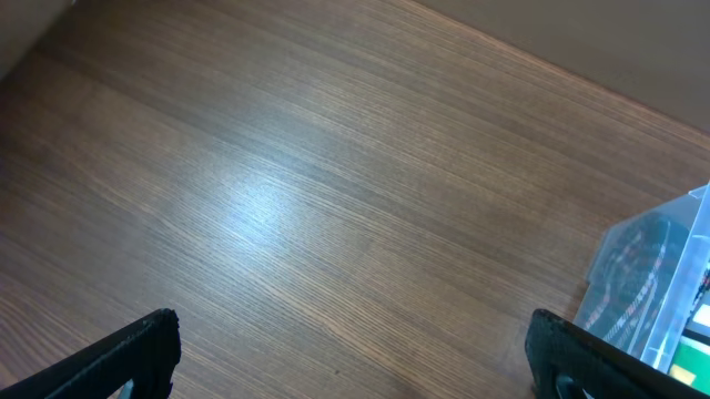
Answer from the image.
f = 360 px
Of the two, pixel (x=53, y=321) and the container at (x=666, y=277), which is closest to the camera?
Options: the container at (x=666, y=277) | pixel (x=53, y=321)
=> the container at (x=666, y=277)
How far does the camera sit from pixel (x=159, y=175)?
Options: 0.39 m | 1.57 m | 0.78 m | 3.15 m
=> 0.39 m
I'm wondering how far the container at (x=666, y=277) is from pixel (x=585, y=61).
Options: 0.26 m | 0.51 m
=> 0.26 m
